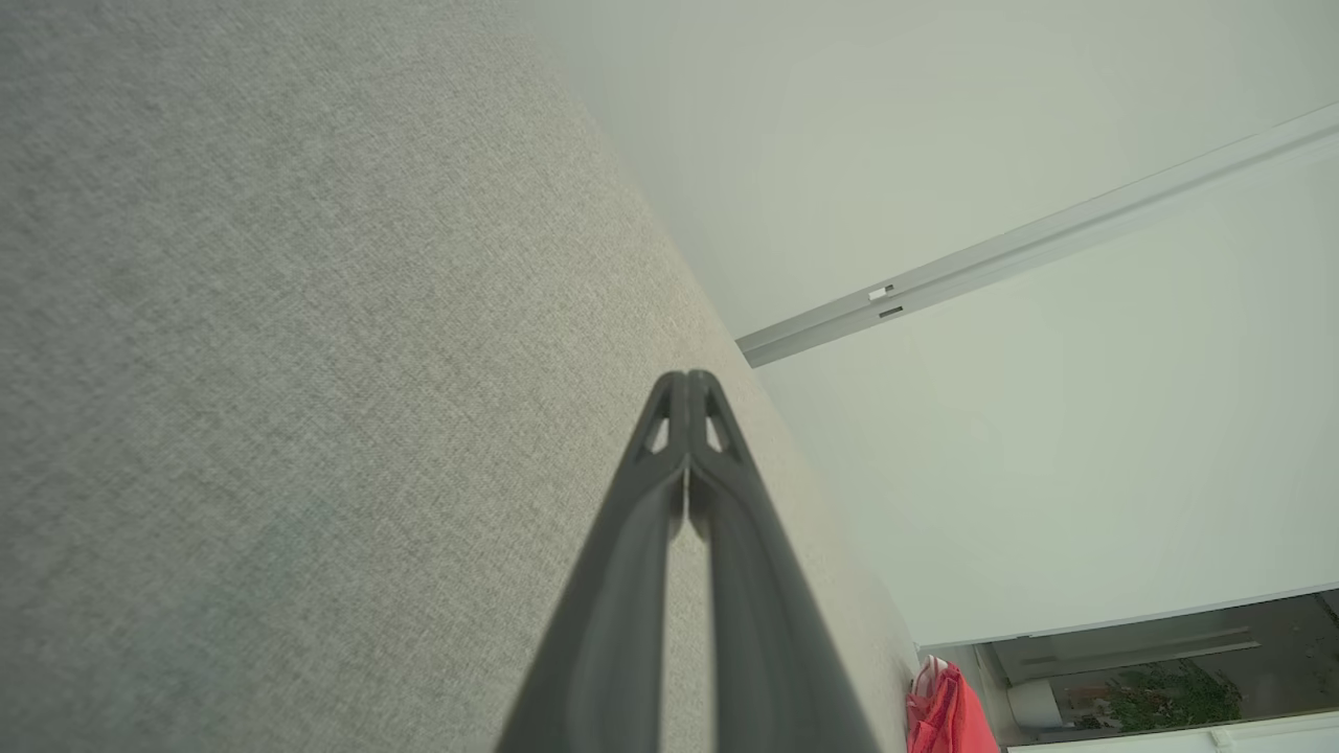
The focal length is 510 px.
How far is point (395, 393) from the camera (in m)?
0.16
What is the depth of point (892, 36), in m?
0.57
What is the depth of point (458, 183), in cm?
22.1
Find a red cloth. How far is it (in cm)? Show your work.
Position in the image: (946, 717)
Opposite edges: (907, 704), (980, 704)
Size in pixels = 980 − 907 = 73 px
Actual size ≈ 7.1 cm
Distance = focal length × actual size / size in pixels = 510 × 7.1 / 73 = 49.6 cm
